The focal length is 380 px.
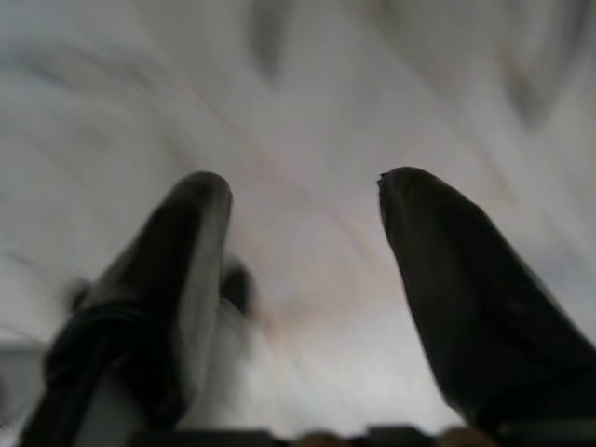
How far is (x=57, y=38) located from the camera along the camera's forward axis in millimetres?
741

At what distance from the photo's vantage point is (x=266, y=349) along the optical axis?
62.3 centimetres

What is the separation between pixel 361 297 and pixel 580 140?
543 mm

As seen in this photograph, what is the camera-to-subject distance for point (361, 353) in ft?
1.953

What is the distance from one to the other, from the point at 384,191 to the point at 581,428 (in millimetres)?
61

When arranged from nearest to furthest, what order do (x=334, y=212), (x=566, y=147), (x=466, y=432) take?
1. (x=466, y=432)
2. (x=334, y=212)
3. (x=566, y=147)

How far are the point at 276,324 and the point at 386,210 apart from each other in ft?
1.811

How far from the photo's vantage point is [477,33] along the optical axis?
75.1 centimetres

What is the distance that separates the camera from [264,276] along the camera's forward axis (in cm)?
60.5

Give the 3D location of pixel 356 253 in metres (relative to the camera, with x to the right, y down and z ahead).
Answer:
(0.094, 0.055, 0.592)

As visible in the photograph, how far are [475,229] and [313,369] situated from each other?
0.607 metres

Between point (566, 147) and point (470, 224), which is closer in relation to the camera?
point (470, 224)

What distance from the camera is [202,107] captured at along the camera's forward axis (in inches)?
25.39

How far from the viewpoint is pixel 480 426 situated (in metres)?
0.072

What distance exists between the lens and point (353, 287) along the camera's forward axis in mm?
593

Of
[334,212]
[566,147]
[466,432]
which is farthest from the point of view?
[566,147]

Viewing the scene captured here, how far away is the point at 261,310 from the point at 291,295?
56 millimetres

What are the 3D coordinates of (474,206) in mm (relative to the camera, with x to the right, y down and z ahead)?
(35, -2, 73)

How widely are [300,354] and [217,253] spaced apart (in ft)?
1.904

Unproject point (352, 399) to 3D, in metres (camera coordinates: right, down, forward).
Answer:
(0.089, 0.288, 0.598)

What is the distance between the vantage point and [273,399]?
0.612 metres

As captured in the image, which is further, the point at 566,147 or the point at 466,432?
the point at 566,147
